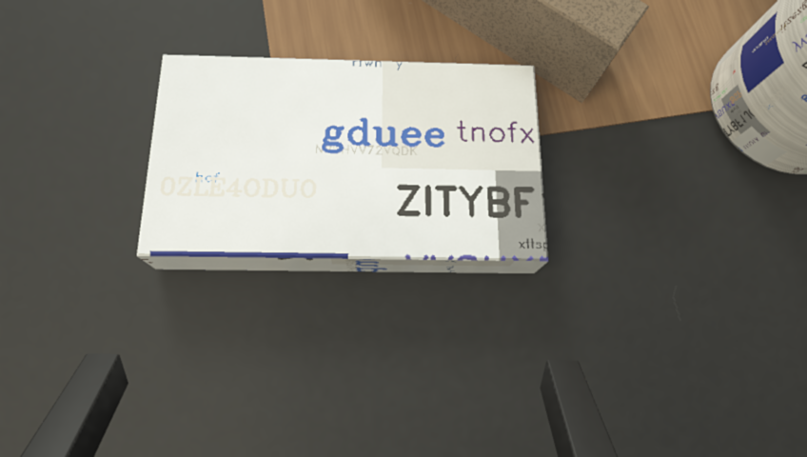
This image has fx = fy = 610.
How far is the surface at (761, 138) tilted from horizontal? 90 degrees
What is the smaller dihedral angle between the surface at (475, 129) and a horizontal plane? 0 degrees
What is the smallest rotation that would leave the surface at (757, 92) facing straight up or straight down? 90 degrees
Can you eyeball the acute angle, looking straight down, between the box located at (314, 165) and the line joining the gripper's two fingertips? 1 degree
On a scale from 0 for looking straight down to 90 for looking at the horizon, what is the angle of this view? 17 degrees
